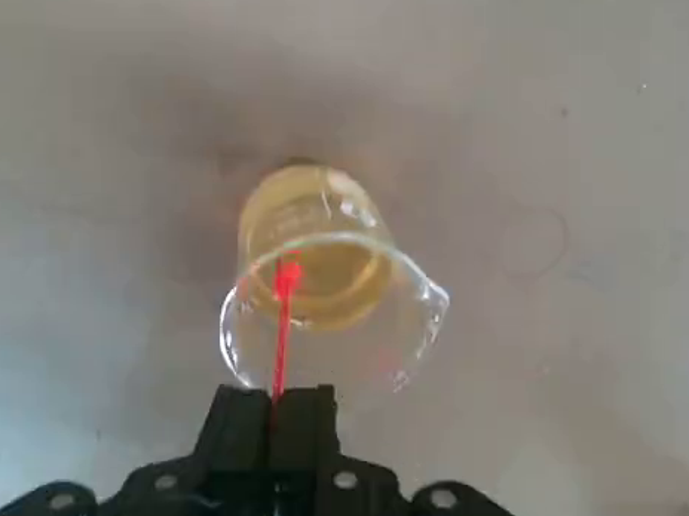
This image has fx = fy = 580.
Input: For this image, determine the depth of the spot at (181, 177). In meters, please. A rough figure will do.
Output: Its depth is about 0.27 meters.
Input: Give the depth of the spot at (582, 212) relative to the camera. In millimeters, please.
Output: Looks like 304 millimeters.
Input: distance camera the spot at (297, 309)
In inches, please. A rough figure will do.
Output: Its depth is about 11 inches.
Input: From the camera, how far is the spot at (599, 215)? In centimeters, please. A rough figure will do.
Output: Roughly 31 centimeters from the viewpoint.
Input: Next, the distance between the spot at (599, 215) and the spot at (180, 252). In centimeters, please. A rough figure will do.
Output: It comes to 22 centimeters.
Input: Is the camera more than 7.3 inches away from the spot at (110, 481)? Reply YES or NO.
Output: YES
